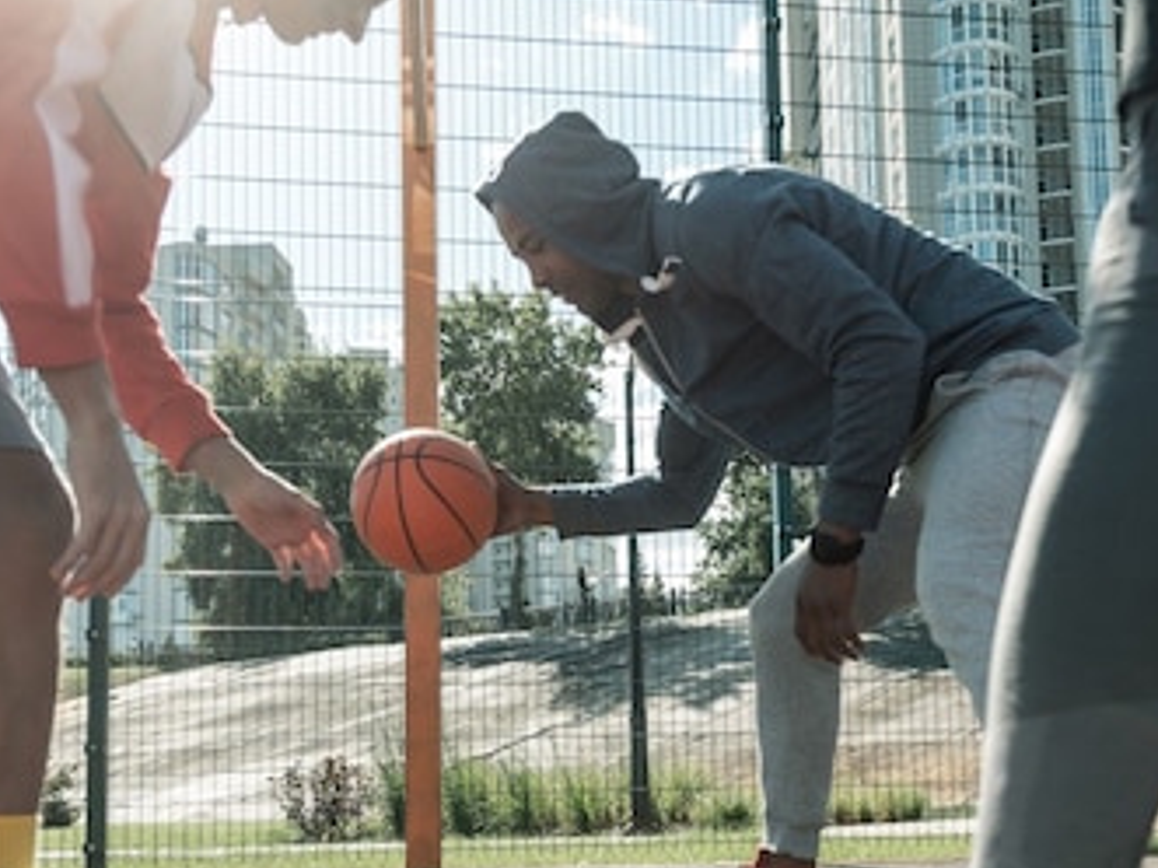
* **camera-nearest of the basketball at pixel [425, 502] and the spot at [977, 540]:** The spot at [977, 540].
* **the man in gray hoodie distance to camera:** 2.42 meters.
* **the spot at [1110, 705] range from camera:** 1.10 meters.
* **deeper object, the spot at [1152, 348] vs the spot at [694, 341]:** The spot at [694, 341].
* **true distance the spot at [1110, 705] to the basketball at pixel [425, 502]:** 1.93 meters.
